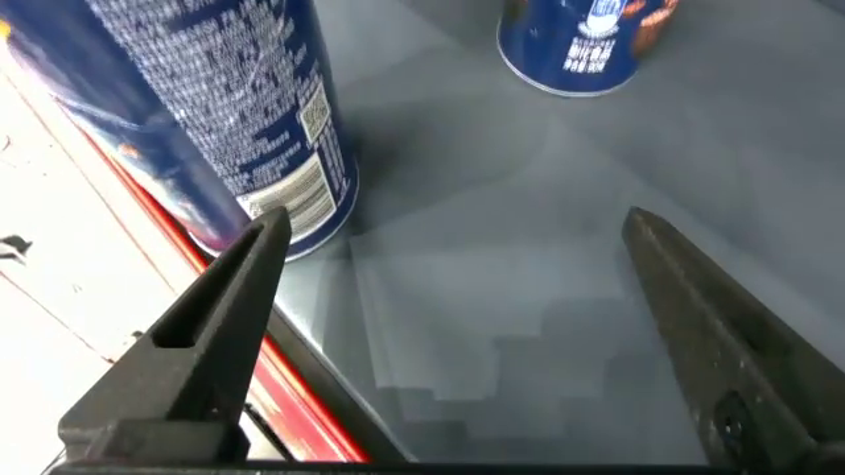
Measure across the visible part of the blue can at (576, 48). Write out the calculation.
Actual span ≈ 6.2 cm
Endpoints: (499, 48), (650, 48)
Span in the image = 650 - 499 = 151 px
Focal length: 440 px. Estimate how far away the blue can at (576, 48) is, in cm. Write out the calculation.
Depth = focal length × actual span / span in the image = 440 × 6.2 / 151 = 18.1 cm
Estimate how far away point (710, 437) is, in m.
0.08
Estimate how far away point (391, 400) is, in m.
0.14
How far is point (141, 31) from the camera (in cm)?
7.1
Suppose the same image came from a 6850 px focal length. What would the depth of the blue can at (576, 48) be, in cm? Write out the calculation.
Depth = focal length × actual span / span in the image = 6850 × 6.2 / 151 = 281.3 cm
